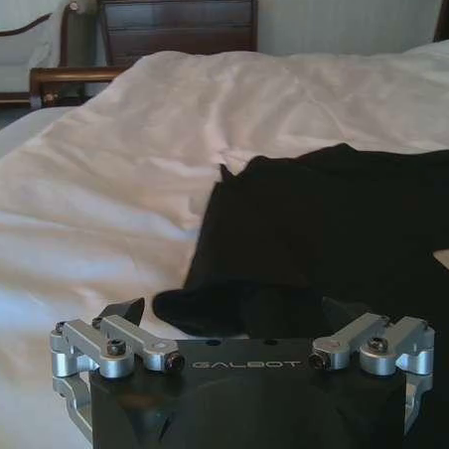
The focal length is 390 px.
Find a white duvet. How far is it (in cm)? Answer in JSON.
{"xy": [82, 223], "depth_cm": 34.5}
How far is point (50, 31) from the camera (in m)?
2.646
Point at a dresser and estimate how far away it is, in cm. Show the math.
Pixel: (204, 22)
Endpoints: (102, 32), (256, 17)
Apparent size = sqrt((256 - 102)**2 + (32 - 17)**2) = 155 px
Real size ~ 109.9 cm
Depth = focal length * real size / apparent size = 390 * 109.9 / 155 = 276.5 cm
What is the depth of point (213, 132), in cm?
60.8
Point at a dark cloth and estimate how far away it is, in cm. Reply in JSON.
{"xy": [420, 235], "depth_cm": 34.6}
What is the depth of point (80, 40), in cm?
272.3
